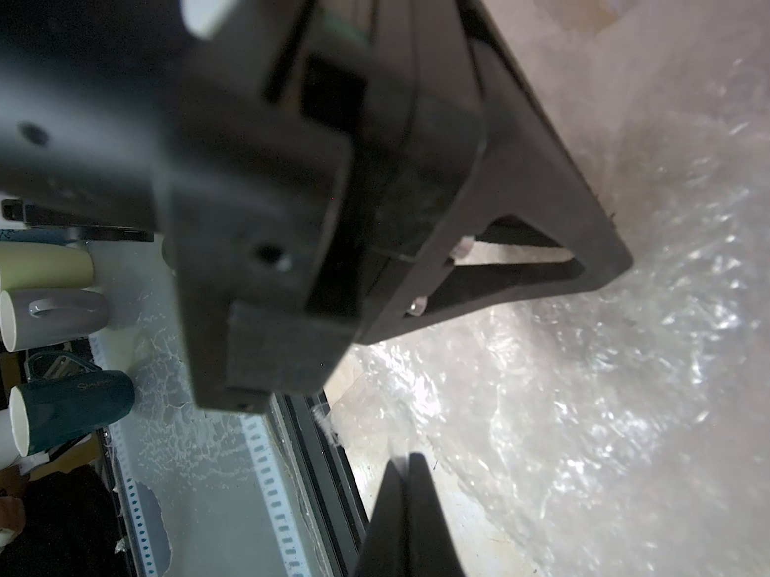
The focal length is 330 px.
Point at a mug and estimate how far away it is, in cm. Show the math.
Position in the image: (44, 317)
Edge pixels: (50, 289), (57, 342)
Span in pixels = √((57 - 50)² + (342 - 289)²) = 53 px
Actual span ≈ 7.2 cm
Distance from the camera = focal length · actual span / span in pixels = 330 · 7.2 / 53 = 44.8 cm
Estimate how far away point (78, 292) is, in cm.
50.3
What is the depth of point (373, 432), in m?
0.277
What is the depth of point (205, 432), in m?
0.404
